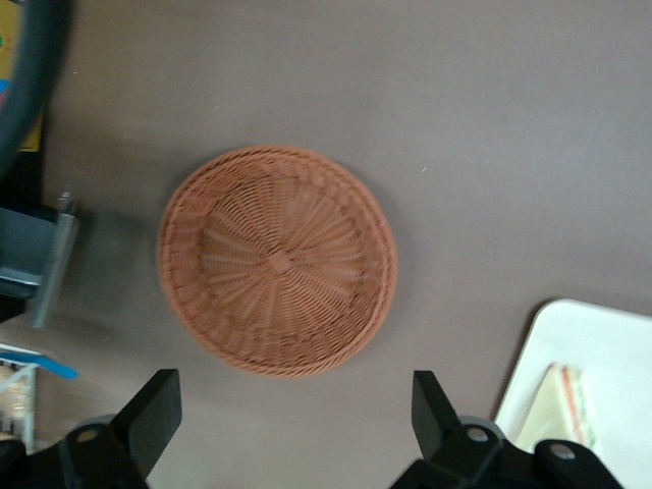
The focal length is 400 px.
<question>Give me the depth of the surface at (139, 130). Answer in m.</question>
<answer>0.502</answer>
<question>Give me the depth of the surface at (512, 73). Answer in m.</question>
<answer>0.449</answer>
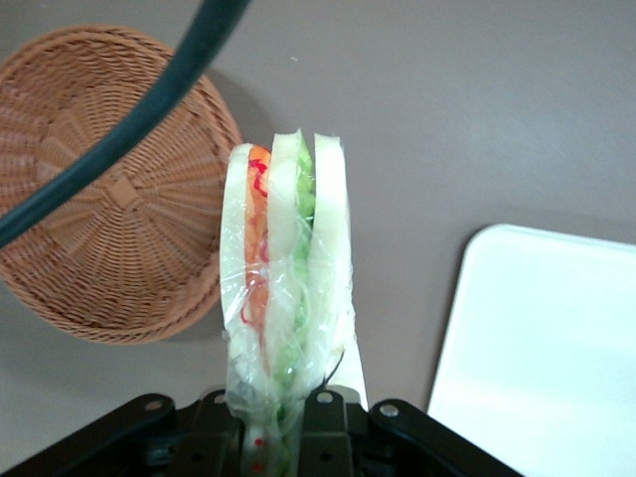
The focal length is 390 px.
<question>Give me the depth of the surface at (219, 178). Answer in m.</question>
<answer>0.374</answer>
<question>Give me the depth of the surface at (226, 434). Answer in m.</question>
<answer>0.093</answer>
